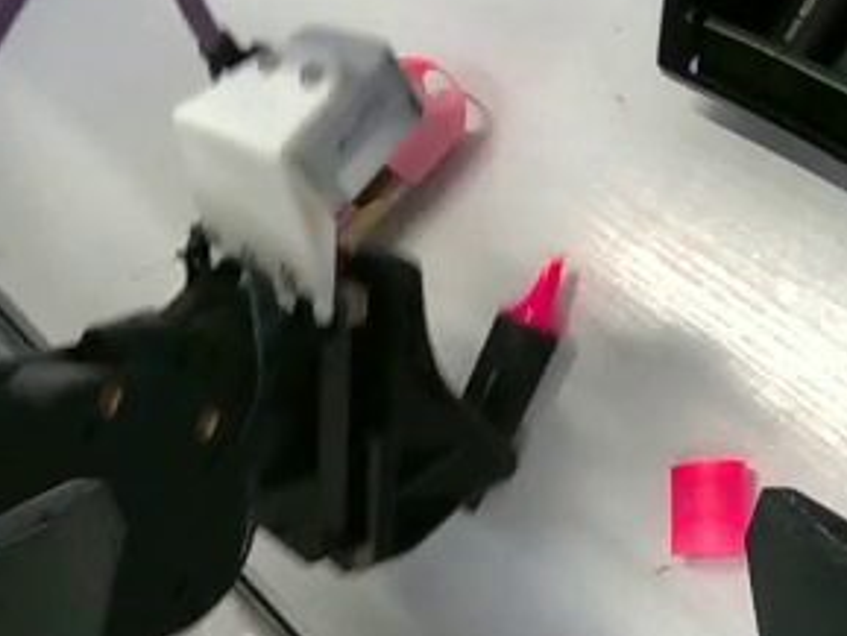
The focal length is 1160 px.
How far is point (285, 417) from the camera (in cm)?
31.6
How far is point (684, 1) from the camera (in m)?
0.37
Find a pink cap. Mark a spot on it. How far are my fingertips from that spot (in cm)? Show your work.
Where the fingertips would meet: at (426, 515), depth ≈ 14.9 cm
Pink cap: at (716, 490), depth ≈ 37.4 cm
Ahead = object depth - fingertip depth = 37.4 - 14.9 = 22.5 cm
Right of the fingertips ≈ 8.5 cm
Down from the fingertips ≈ 2.1 cm
Distance = sqrt(ahead^2 + right^2 + down^2) = sqrt(22.5^2 + 8.5^2 + 2.1^2) = 24.1 cm
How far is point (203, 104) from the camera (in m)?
0.30
